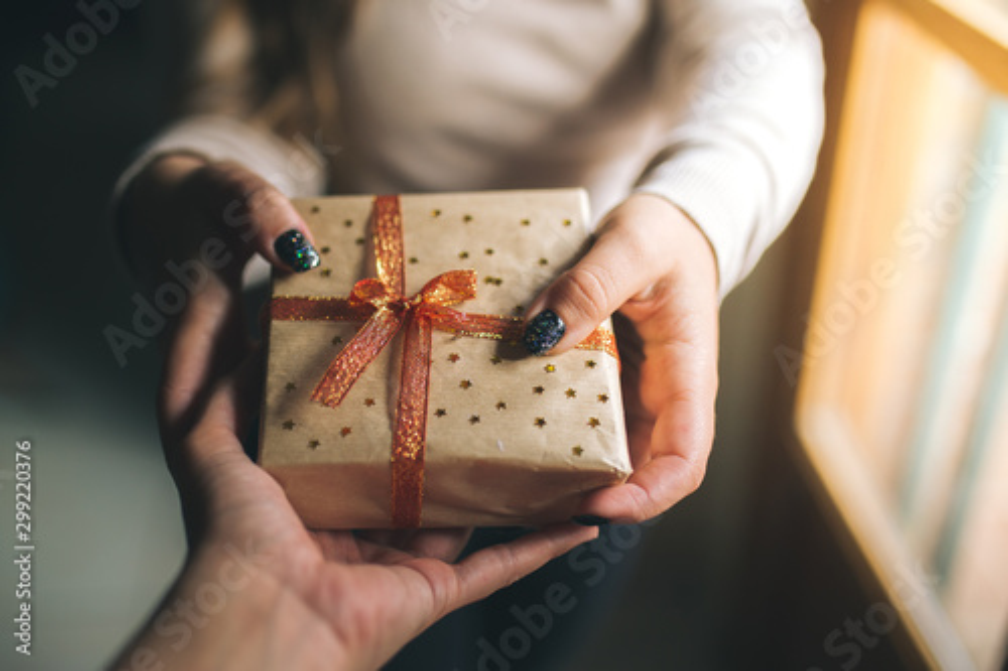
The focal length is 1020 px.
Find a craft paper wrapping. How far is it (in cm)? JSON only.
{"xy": [474, 379], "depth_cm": 33.7}
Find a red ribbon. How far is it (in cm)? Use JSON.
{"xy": [416, 345], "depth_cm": 34.3}
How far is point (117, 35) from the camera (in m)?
0.511
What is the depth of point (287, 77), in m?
0.470
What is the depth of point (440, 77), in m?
0.414
